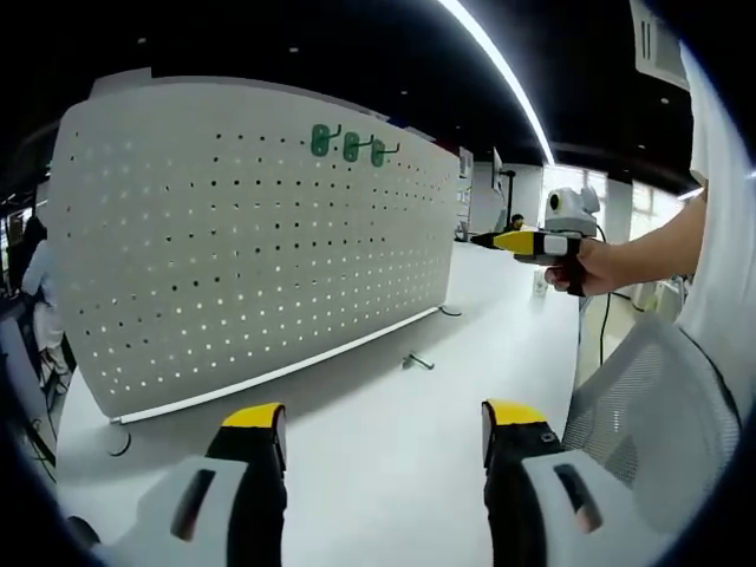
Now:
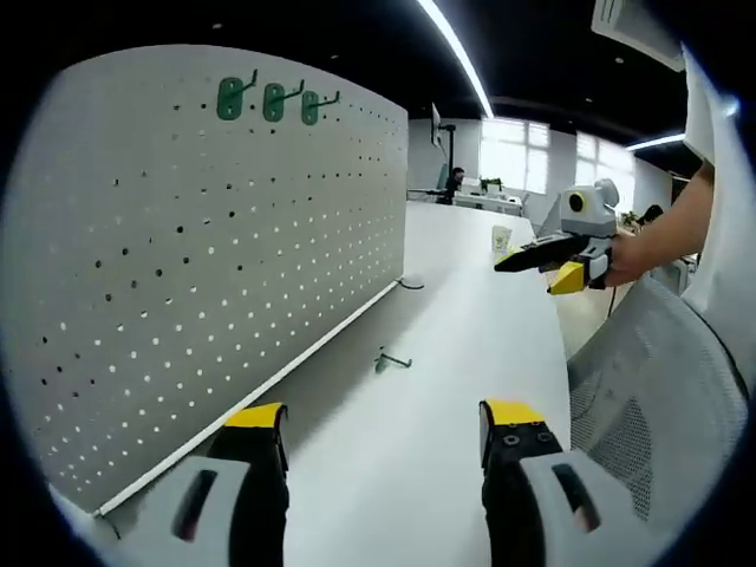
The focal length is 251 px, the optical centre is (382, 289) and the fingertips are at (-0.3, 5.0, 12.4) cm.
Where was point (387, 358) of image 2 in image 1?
[414, 359]
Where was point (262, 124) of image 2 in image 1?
[342, 163]
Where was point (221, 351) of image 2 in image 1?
[267, 326]
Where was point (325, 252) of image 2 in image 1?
[368, 269]
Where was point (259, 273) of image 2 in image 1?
[313, 274]
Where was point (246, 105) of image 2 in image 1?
[331, 147]
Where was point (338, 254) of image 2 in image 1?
[379, 273]
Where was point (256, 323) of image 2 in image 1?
[301, 312]
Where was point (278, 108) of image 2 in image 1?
[354, 152]
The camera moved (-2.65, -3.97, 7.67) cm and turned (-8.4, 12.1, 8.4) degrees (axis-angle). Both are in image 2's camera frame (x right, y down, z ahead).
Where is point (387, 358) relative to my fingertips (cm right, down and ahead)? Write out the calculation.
Match in image 1: (414, 359)
Lens distortion: small
Without the rotation = (414, 359) rotated by (8.4, -12.1, -8.4) degrees = (368, 319)
Shift in y = 319 - 358 = -39 px
Pixels from centre = 319 - 289 = 30 px
Depth = (focal length · move down - pixels from centre · move ahead) / shift = (251 · (-3.97) - 30 · 7.67) / (-39) = (-996.47 - 230.1) / (-39) = -1226.57 / (-39) = 31.5 cm
Right of the camera ≈ 0.7 cm
Down from the camera ≈ 8.9 cm
From the fingertips = (right, down, depth) - fingertips = (0.7, 8.9, 31.5) - (-0.3, 5.0, 12.4) = (1.0, 3.9, 19.1) cm
Would the fingertips close on that exact spot? no
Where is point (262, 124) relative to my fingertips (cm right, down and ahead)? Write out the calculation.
Match in image 1: (342, 163)
Lens distortion: too large to triangulate
Depth by eye ≈ 18.0 cm
Right of the camera ≈ -11.3 cm
Down from the camera ≈ -15.6 cm
From the fingertips = (right, down, depth) - fingertips = (-11.3, -15.6, 18.0) - (-0.3, 5.0, 12.4) = (-11.0, -20.6, 5.6) cm
Would the fingertips close on that exact spot? no
